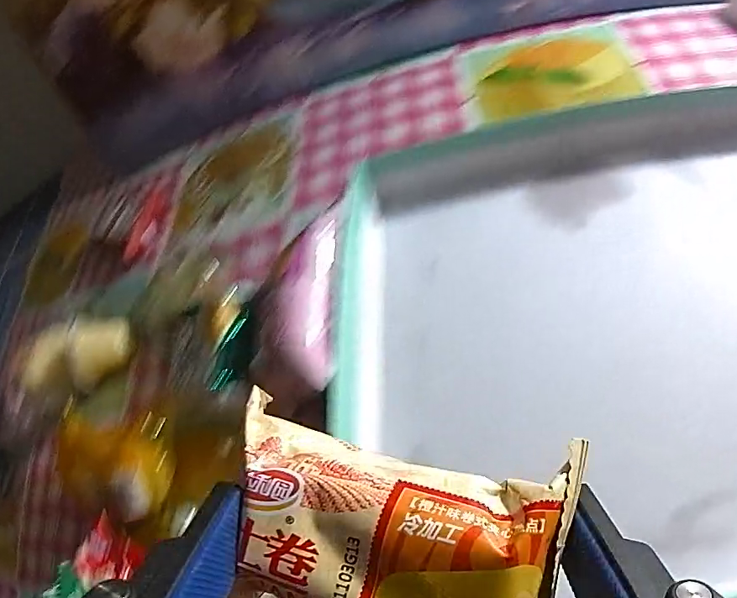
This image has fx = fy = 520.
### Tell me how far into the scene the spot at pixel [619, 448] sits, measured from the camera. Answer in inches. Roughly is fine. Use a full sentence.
The camera is separated from the spot at pixel [619, 448] by 7 inches.

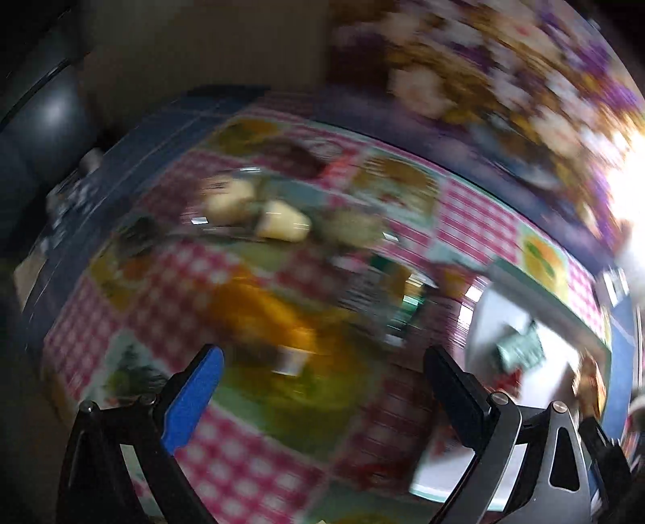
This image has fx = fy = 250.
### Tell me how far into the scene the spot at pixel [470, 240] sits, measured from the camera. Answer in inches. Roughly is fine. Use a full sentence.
The camera is separated from the spot at pixel [470, 240] by 10 inches.

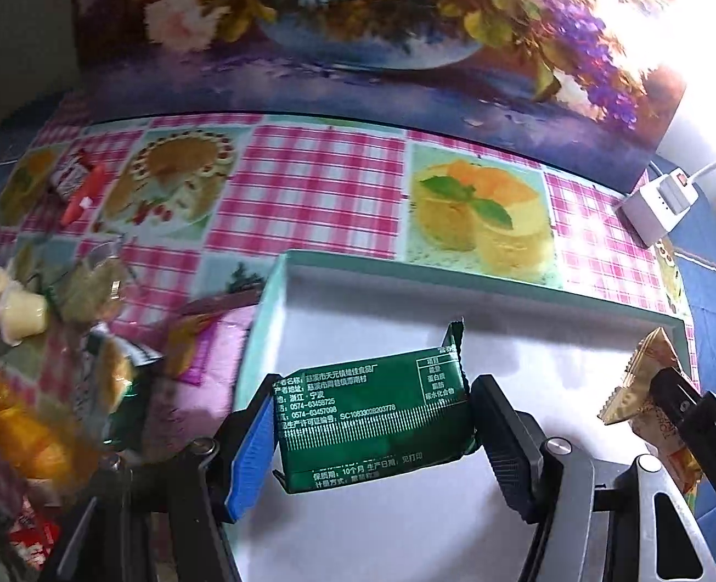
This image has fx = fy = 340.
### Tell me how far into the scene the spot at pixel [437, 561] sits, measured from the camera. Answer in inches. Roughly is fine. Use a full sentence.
The camera is separated from the spot at pixel [437, 561] by 5 inches.

